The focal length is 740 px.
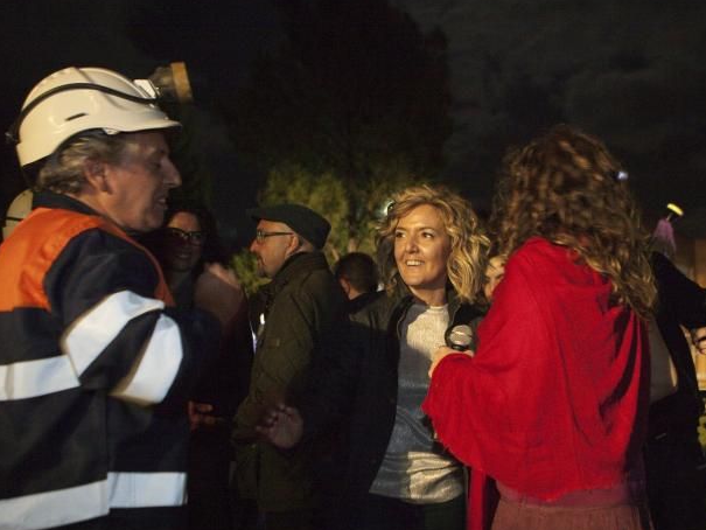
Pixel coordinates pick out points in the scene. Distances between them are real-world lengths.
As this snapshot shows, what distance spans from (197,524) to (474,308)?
1.48 metres

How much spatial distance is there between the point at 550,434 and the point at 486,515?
63cm

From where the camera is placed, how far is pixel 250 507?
5121 mm

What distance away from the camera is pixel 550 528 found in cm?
215

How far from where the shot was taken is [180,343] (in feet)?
5.62

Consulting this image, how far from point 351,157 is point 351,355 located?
18.9 metres

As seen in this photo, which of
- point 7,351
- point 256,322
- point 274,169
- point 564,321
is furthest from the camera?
point 274,169

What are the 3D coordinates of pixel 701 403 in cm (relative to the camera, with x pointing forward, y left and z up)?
(309, -153, -61)

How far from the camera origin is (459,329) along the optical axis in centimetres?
245

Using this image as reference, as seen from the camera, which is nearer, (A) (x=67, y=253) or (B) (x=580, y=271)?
(A) (x=67, y=253)

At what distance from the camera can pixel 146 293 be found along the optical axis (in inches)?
69.4

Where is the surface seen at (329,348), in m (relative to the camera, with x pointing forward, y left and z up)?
(3.42, 0.10, -0.39)

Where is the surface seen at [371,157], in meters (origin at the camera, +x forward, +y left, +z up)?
(21.73, -0.58, 3.16)

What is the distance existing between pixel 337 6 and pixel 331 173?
553 centimetres

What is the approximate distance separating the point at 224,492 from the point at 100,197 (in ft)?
5.19

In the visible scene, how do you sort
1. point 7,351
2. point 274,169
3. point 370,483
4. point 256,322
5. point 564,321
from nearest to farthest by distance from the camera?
point 7,351 < point 564,321 < point 370,483 < point 256,322 < point 274,169

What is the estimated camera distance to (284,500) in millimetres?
3536

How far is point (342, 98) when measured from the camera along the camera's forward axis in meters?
22.3

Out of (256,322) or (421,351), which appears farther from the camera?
(256,322)

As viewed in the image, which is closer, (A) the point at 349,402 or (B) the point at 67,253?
(B) the point at 67,253

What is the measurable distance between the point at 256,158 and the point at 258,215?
18.8m

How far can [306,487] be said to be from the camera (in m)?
3.56

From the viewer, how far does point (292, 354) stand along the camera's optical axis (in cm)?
351
